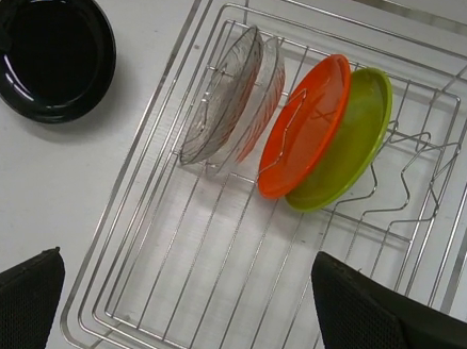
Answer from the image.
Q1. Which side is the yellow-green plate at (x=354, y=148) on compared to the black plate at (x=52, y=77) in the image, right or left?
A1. right

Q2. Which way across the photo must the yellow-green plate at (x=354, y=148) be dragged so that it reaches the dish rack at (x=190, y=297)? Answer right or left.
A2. left

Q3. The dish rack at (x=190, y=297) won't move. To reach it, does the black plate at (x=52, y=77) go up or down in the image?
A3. down

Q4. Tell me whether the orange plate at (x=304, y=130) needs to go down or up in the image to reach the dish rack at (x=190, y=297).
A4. down

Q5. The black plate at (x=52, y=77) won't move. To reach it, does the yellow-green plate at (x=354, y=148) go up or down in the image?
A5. up

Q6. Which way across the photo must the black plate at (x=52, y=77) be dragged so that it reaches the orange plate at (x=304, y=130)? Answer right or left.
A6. right

